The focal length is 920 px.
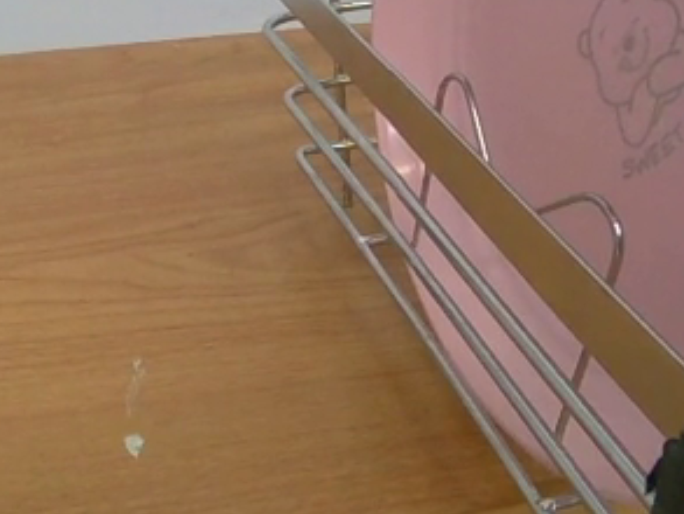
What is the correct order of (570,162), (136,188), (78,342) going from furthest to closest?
1. (136,188)
2. (78,342)
3. (570,162)

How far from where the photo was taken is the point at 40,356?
29.0cm

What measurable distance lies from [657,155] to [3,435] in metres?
0.193

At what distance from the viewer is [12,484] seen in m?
0.251

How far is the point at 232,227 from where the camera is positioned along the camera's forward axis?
354mm

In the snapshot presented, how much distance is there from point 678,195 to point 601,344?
0.248 ft

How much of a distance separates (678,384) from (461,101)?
0.155 m

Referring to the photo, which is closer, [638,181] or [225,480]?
[638,181]

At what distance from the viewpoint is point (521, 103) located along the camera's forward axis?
26.2 cm

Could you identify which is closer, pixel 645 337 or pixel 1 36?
pixel 645 337

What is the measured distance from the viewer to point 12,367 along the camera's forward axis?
11.25 inches

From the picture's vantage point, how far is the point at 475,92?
0.907 feet

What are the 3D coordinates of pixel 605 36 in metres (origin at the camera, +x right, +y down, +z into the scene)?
(0.065, -0.055, 0.233)

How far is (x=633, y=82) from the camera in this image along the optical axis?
8.94 inches

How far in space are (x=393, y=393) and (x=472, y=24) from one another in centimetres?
11.4

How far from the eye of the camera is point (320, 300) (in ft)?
1.055

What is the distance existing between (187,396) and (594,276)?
0.159 m

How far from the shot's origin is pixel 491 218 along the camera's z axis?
182mm

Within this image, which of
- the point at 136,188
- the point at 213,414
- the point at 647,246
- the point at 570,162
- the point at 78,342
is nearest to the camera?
the point at 647,246

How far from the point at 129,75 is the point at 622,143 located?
292mm

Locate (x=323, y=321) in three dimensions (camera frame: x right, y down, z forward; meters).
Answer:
(-0.007, 0.021, 0.313)

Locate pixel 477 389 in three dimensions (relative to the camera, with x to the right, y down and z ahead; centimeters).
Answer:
(3.6, 3.5, 26.1)

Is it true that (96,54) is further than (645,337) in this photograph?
Yes
